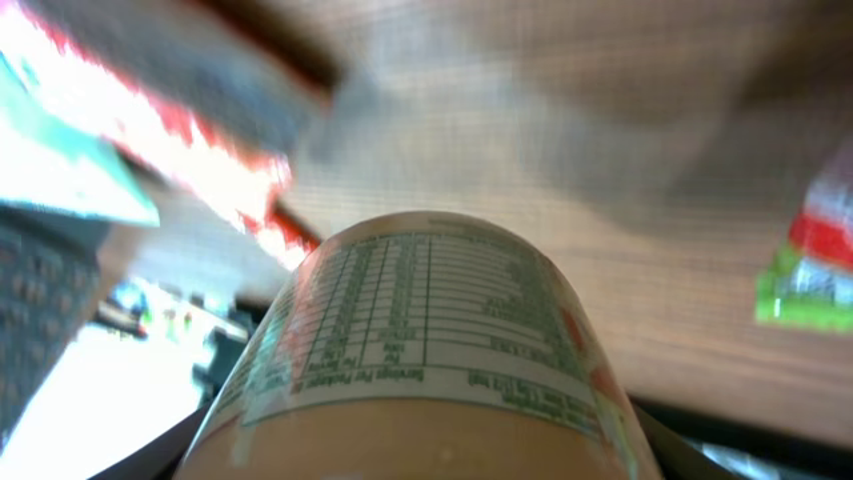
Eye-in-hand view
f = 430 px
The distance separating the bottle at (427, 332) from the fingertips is 4 cm.
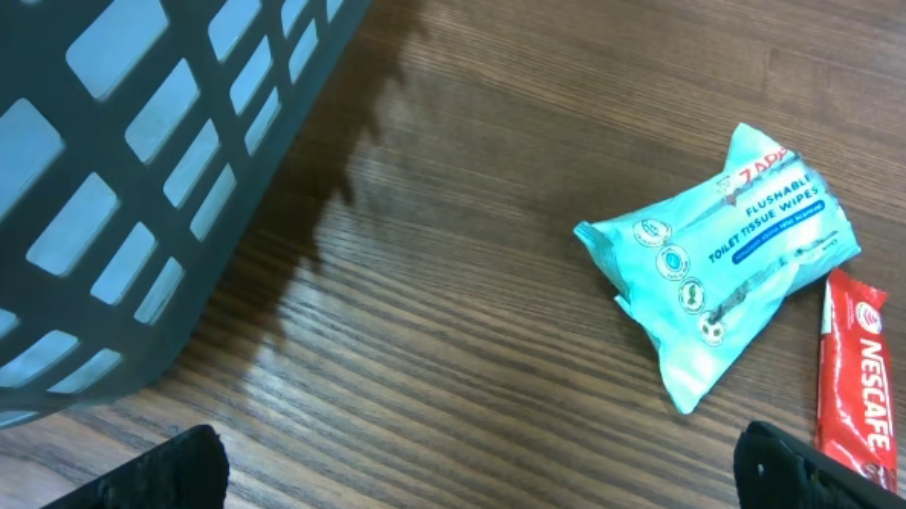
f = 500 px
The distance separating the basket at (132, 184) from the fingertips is 11 cm.
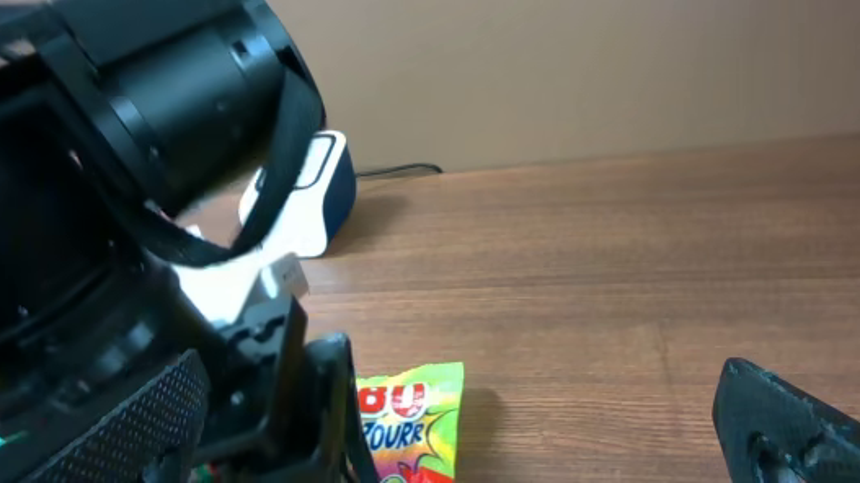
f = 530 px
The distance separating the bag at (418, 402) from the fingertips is 22 cm.
